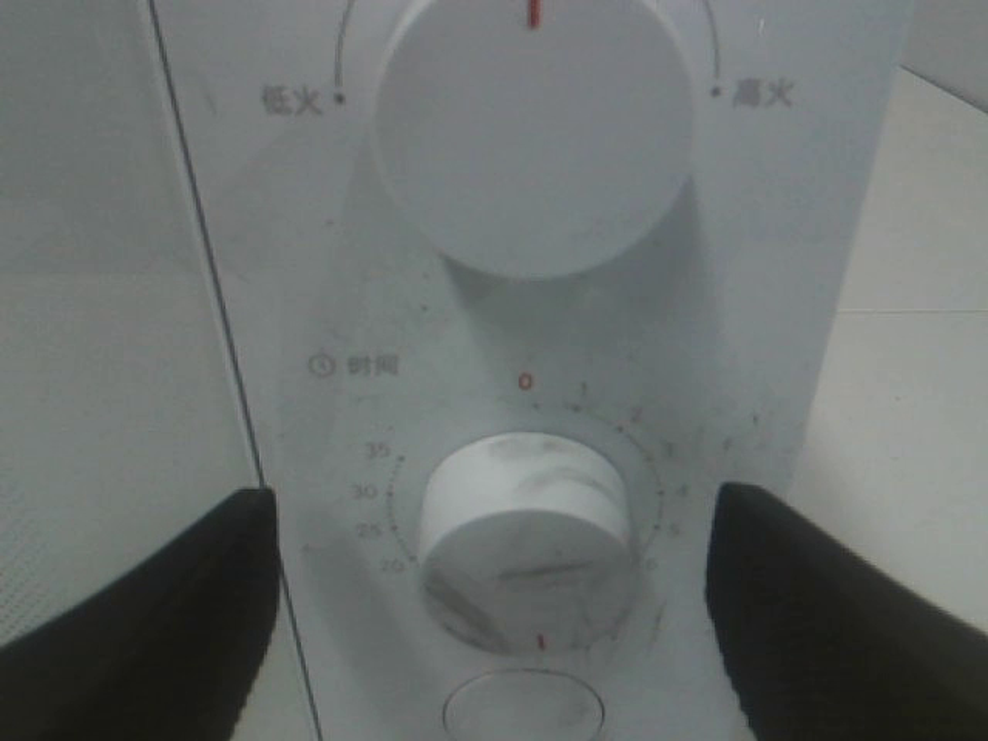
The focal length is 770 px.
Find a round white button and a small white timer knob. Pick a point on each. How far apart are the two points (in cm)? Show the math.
Round white button: at (524, 712), depth ≈ 17.0 cm
Small white timer knob: at (525, 533), depth ≈ 11.9 cm
Difference in the image plane ≈ 5.2 cm
Depth difference = 17.0 - 11.9 = 5.1 cm
Total distance = √(difference in the image plane² + depth difference²) = √(5.2² + 5.1²) = 7.3 cm
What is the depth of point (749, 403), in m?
0.126
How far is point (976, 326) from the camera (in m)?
0.403
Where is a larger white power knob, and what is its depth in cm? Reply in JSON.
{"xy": [533, 130], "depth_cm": 8.6}
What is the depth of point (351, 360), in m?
0.122
